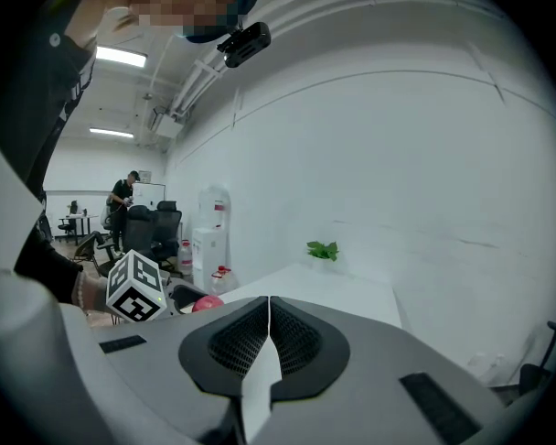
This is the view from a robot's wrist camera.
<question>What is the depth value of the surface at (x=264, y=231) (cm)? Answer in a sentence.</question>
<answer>From the lens, the surface at (x=264, y=231) is about 115.1 centimetres away.</answer>
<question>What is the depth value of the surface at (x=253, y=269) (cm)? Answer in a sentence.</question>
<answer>From the lens, the surface at (x=253, y=269) is about 123.1 centimetres away.</answer>
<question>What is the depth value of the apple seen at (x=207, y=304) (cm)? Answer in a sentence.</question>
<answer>From the lens, the apple seen at (x=207, y=304) is about 24.1 centimetres away.</answer>
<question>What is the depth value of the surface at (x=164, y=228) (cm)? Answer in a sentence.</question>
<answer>From the lens, the surface at (x=164, y=228) is about 159.6 centimetres away.</answer>
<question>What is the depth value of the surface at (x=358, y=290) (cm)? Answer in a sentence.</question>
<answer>From the lens, the surface at (x=358, y=290) is about 58.2 centimetres away.</answer>
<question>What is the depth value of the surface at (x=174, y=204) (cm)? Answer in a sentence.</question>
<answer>From the lens, the surface at (x=174, y=204) is about 186.0 centimetres away.</answer>
